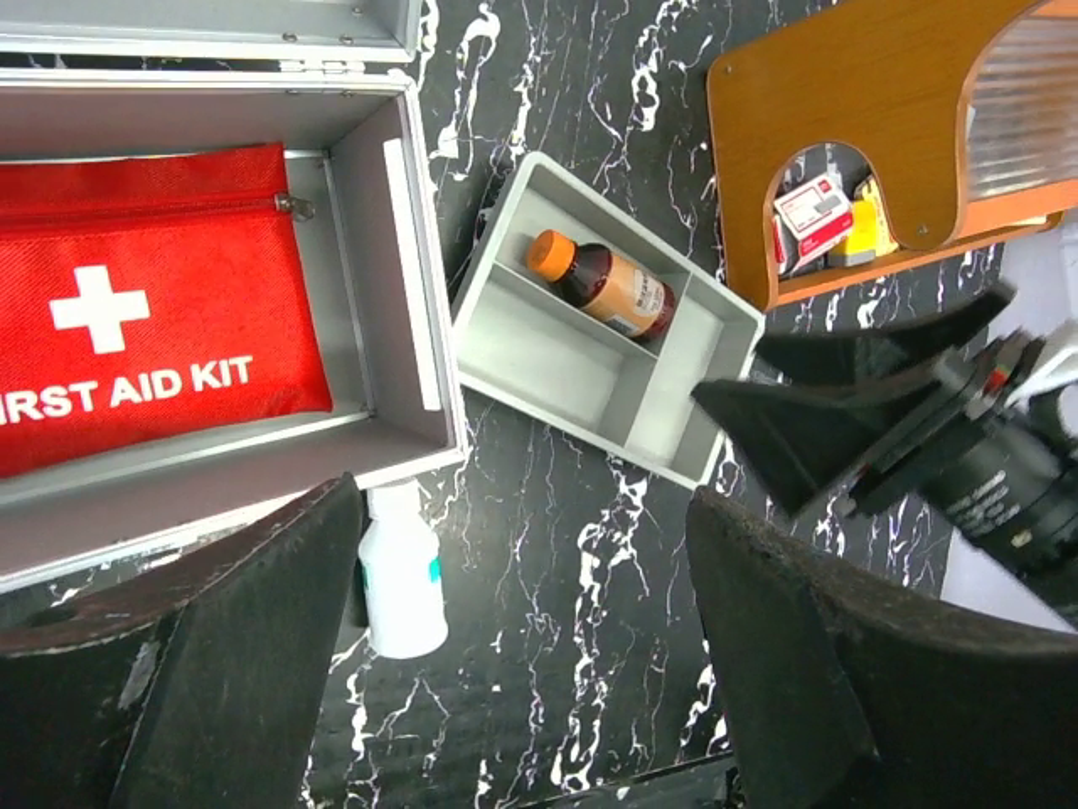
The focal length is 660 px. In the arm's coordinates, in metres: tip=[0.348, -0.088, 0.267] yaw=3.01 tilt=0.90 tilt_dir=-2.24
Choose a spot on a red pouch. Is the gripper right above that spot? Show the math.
Red pouch: pixel (155, 312)
Where the gripper would land: (291, 396)
Error right in the picture ~ -0.058 m
Error up in the picture ~ 0.042 m
Picture right, in the arm's axes = (cos(yaw), sin(yaw)) = (cos(3.01), sin(3.01)) = (-0.991, 0.131)
Picture up, in the arm's axes = (-sin(yaw), cos(yaw)) = (-0.131, -0.991)
Move = error right * picture right + error up * picture up = -0.058 * (-0.991, 0.131) + 0.042 * (-0.131, -0.991) = (0.052, -0.049) m
Goal = tip + move = (0.348, -0.088) + (0.052, -0.049) = (0.400, -0.137) m
Distance to move = sqrt(0.052**2 + (-0.049)**2) = 0.071 m
Lined up (within 0.02 m)? 0.071 >= 0.02, so no
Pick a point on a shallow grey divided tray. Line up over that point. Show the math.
Shallow grey divided tray: pixel (533, 353)
Where the gripper would land: (291, 396)
Error right in the picture ~ 0.162 m
Error up in the picture ~ 0.016 m
Picture right, in the arm's axes = (cos(yaw), sin(yaw)) = (cos(3.01), sin(3.01)) = (-0.991, 0.131)
Picture up, in the arm's axes = (-sin(yaw), cos(yaw)) = (-0.131, -0.991)
Move = error right * picture right + error up * picture up = 0.162 * (-0.991, 0.131) + 0.016 * (-0.131, -0.991) = (-0.163, 0.005) m
Goal = tip + move = (0.348, -0.088) + (-0.163, 0.005) = (0.185, -0.083) m
Distance to move = sqrt((-0.163)**2 + 0.005**2) = 0.163 m
Lined up before the move (within 0.02 m)? 0.163 >= 0.02, so no
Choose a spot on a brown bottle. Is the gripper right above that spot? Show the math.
Brown bottle: pixel (619, 294)
Where the gripper would land: (291, 396)
Error right in the picture ~ 0.197 m
Error up in the picture ~ 0.054 m
Picture right, in the arm's axes = (cos(yaw), sin(yaw)) = (cos(3.01), sin(3.01)) = (-0.991, 0.131)
Picture up, in the arm's axes = (-sin(yaw), cos(yaw)) = (-0.131, -0.991)
Move = error right * picture right + error up * picture up = 0.197 * (-0.991, 0.131) + 0.054 * (-0.131, -0.991) = (-0.202, -0.028) m
Goal = tip + move = (0.348, -0.088) + (-0.202, -0.028) = (0.146, -0.116) m
Distance to move = sqrt((-0.202)**2 + (-0.028)**2) = 0.204 m
Lined up (within 0.02 m)? 0.204 >= 0.02, so no
